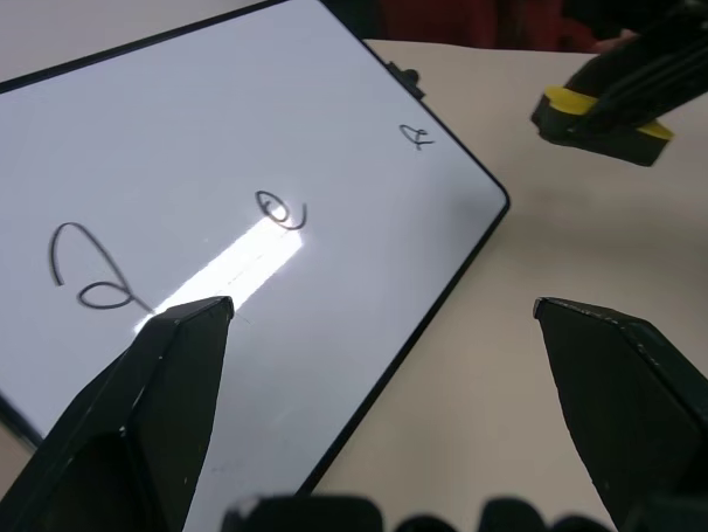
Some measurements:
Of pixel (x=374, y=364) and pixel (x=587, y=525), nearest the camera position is pixel (x=587, y=525).
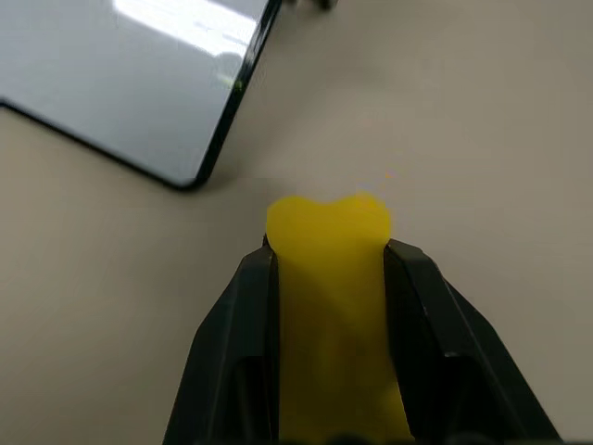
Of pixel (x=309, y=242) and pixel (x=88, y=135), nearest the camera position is pixel (x=309, y=242).
